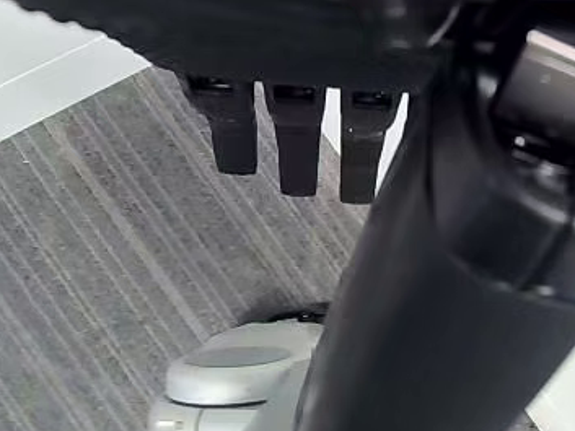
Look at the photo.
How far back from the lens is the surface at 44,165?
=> 657 millimeters
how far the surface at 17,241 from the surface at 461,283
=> 670 millimeters
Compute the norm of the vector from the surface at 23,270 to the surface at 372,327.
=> 648 millimeters
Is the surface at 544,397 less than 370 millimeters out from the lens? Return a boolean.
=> false
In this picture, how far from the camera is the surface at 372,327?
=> 70 millimeters
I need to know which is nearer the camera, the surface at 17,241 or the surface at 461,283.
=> the surface at 461,283
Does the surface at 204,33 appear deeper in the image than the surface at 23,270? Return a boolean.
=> false
